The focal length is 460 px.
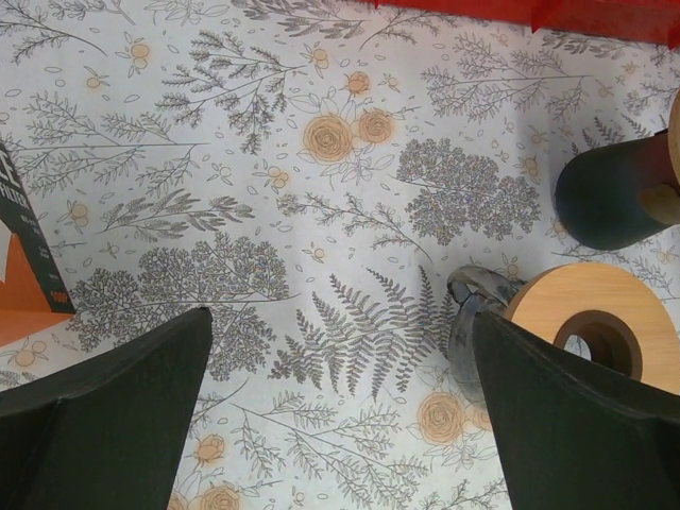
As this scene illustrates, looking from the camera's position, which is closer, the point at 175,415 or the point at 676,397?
the point at 676,397

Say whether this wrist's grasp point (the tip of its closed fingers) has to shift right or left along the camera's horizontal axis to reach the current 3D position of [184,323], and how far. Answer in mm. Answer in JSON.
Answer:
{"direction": "left", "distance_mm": 44}

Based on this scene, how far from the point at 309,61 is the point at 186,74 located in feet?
0.320

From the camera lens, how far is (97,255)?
1.071 feet

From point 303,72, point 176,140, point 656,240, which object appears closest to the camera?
point 176,140

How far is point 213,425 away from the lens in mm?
325

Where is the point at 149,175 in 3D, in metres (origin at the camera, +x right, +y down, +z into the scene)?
(-0.141, -0.058, 0.340)

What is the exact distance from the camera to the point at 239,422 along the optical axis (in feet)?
1.076

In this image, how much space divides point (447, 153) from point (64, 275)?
307mm

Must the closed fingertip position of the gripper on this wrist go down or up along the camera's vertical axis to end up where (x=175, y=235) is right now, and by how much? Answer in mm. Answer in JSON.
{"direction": "up", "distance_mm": 35}

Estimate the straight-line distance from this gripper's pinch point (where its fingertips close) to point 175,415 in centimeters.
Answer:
5.7

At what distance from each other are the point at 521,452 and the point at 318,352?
24.4 cm

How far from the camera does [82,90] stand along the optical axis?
340 mm

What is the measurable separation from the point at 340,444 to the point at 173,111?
281 millimetres

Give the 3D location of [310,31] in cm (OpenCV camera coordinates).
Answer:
(-2.4, -18.4, 37.6)

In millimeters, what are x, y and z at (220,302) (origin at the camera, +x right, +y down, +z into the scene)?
(-87, 35, 336)

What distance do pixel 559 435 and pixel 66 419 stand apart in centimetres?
8.9

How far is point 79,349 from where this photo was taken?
1.040ft

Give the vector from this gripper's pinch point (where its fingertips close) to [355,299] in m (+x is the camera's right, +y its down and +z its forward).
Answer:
(0.011, 0.014, 0.205)

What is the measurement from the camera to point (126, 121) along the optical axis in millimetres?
342

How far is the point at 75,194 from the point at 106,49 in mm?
114

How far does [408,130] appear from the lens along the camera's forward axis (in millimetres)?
380

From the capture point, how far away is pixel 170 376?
116mm

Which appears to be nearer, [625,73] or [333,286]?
[333,286]

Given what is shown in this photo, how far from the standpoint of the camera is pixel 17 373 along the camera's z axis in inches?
12.16

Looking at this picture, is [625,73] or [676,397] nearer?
[676,397]

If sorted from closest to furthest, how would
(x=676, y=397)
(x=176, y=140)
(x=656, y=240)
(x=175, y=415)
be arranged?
1. (x=676, y=397)
2. (x=175, y=415)
3. (x=176, y=140)
4. (x=656, y=240)
